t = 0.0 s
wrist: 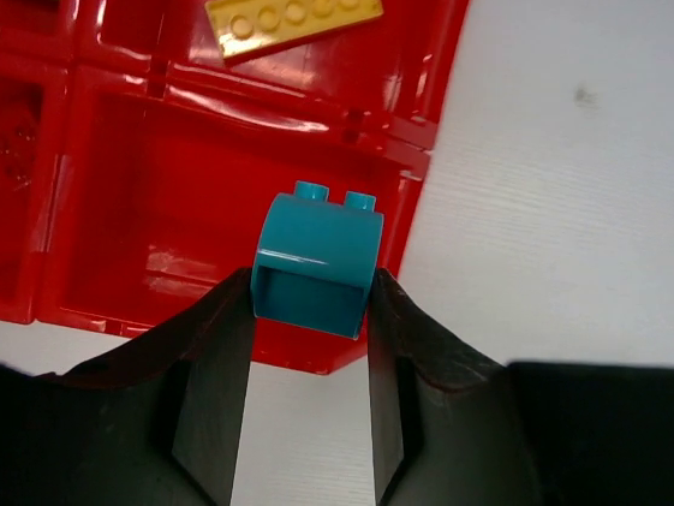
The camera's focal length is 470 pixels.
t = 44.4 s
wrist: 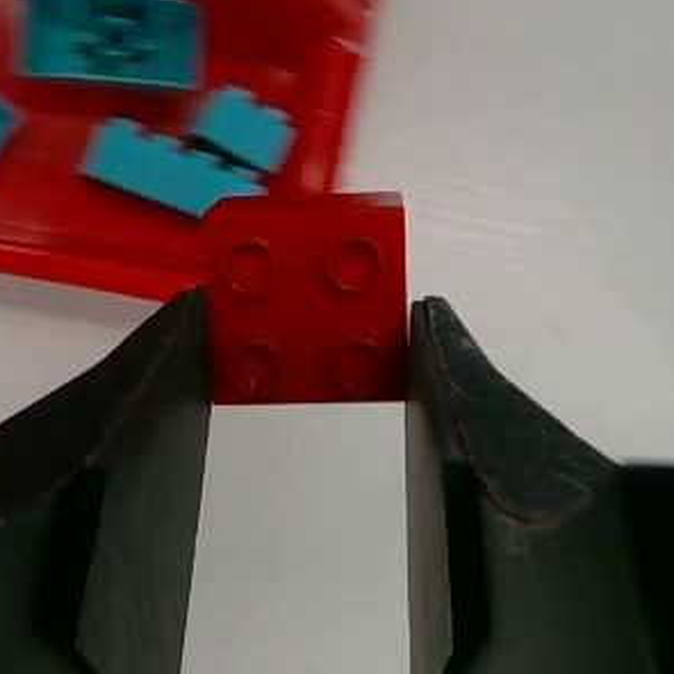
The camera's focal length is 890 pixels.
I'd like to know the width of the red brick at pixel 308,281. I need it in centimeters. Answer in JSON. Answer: {"value_cm": 3.0}
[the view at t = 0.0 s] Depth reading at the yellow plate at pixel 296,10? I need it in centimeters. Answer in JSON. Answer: {"value_cm": 26.3}
